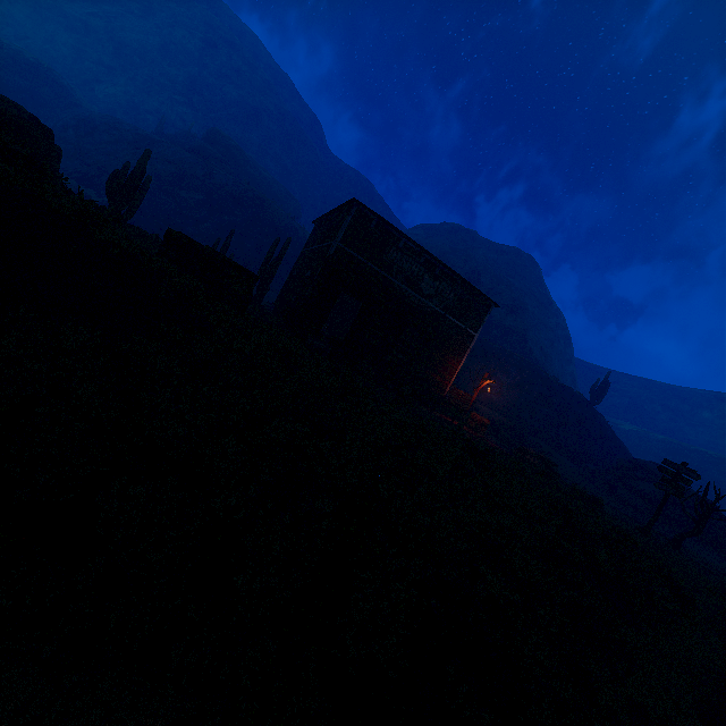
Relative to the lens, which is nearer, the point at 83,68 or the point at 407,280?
the point at 407,280

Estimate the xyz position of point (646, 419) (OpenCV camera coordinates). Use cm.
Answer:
(6194, 1229, 7944)

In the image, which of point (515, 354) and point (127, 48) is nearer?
point (515, 354)

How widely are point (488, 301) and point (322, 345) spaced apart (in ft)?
37.8

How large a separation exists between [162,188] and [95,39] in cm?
5680

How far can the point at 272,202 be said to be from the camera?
48.8 meters

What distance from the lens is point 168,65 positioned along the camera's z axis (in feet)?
246

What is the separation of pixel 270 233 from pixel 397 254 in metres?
31.1

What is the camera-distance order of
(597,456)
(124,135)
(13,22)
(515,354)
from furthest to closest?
(13,22)
(124,135)
(515,354)
(597,456)

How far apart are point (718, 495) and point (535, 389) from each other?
19.4 m

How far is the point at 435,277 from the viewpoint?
1969 cm

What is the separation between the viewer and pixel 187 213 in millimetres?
40719

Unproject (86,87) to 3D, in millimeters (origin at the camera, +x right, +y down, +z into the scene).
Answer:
(-48296, -48097, 63469)

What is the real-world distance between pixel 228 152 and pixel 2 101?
4488 centimetres

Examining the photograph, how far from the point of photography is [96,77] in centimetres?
6612

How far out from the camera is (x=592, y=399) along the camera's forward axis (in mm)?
38906

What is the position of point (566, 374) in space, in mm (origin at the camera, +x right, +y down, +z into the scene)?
(31237, 1827, 55688)

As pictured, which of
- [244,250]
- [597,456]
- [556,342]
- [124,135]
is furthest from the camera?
[556,342]

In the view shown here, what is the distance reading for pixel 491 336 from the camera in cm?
4722

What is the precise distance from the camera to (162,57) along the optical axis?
76250mm

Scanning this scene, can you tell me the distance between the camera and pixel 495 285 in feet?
175

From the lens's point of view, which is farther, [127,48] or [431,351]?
[127,48]

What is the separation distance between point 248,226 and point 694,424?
3633 inches
